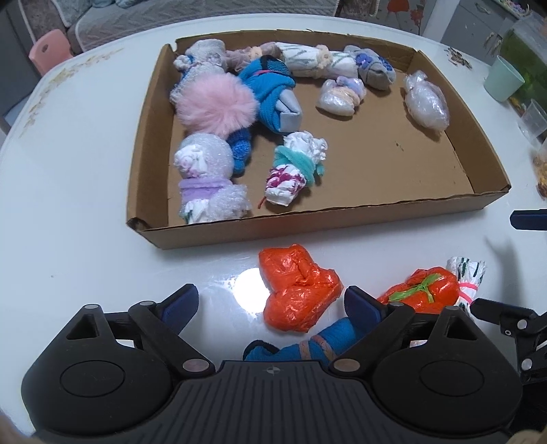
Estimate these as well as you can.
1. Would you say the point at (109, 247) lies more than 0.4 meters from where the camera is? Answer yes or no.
No
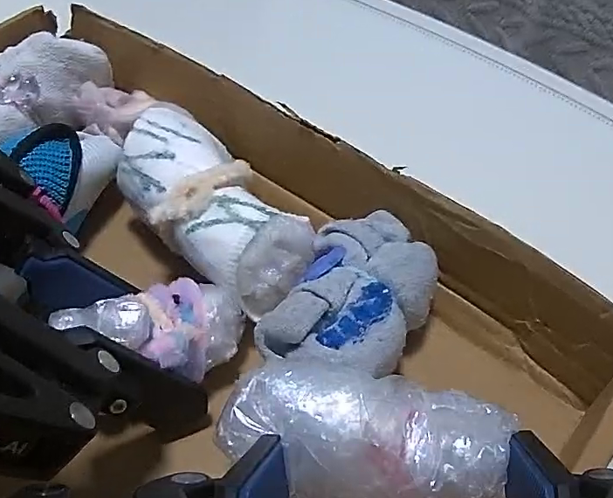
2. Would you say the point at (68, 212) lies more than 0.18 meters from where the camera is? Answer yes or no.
Yes
